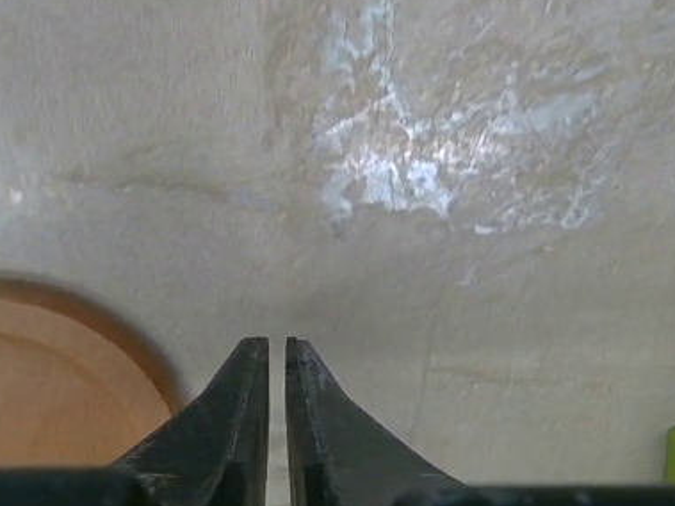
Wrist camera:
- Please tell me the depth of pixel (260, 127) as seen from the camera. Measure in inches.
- about 5.7 inches
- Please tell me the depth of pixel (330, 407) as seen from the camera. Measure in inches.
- about 4.0 inches
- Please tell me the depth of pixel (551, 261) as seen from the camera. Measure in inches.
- about 6.6 inches
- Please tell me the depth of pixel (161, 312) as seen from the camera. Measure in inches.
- about 6.2 inches
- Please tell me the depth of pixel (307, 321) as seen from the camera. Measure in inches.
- about 6.5 inches
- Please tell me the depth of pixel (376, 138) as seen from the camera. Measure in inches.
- about 5.9 inches
